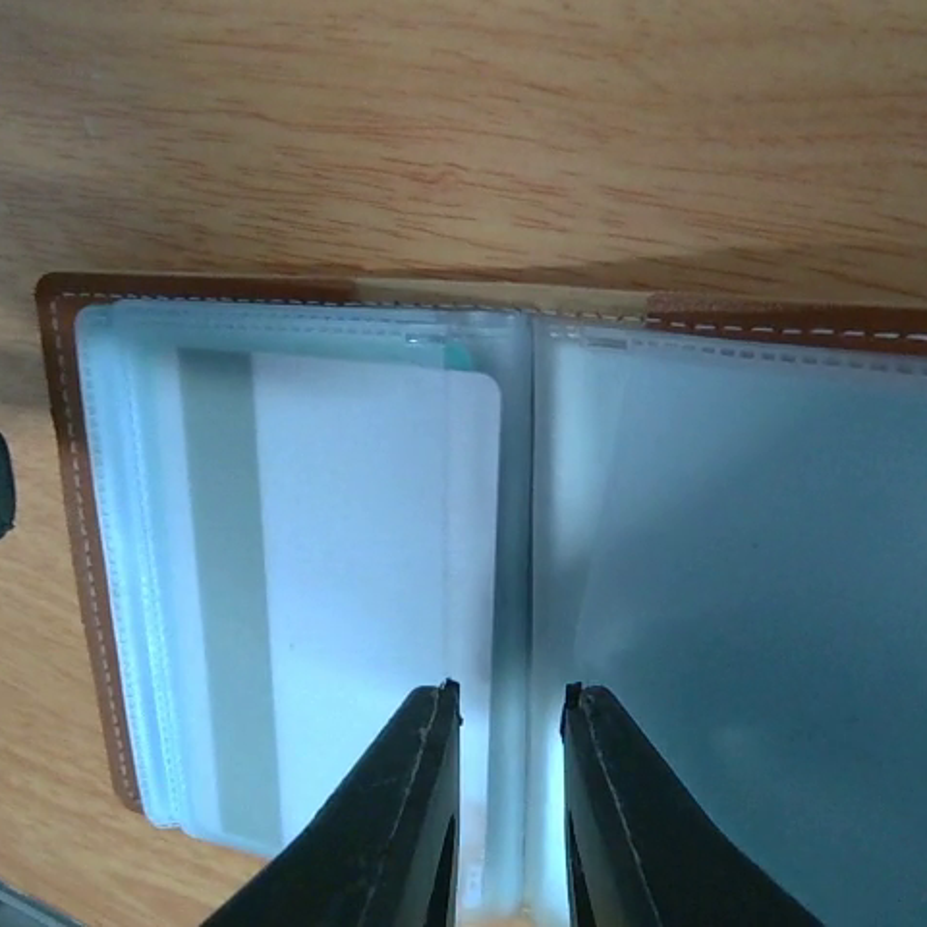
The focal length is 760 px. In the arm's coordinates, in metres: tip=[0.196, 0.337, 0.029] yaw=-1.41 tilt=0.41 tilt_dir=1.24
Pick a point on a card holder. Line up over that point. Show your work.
Card holder: at (827, 532)
Where the gripper would land: (536, 687)
Error right in the image ≈ 0.033 m
Error up in the image ≈ 0.031 m
Image right, in the arm's axes = (cos(yaw), sin(yaw)) = (cos(-1.41), sin(-1.41)) = (0.160, -0.987)
Image up, in the arm's axes = (-sin(yaw), cos(yaw)) = (0.987, 0.160)
Move = error right × image right + error up × image up = 0.033 × (0.160, -0.987) + 0.031 × (0.987, 0.160) = (0.036, -0.028) m
Target = tip + move = (0.196, 0.337) + (0.036, -0.028) = (0.232, 0.309) m
Distance to move = √(0.036² + (-0.028)²) = 0.046 m
Lined up before the move (within 0.02 m)? 0.046 ≥ 0.02, so no
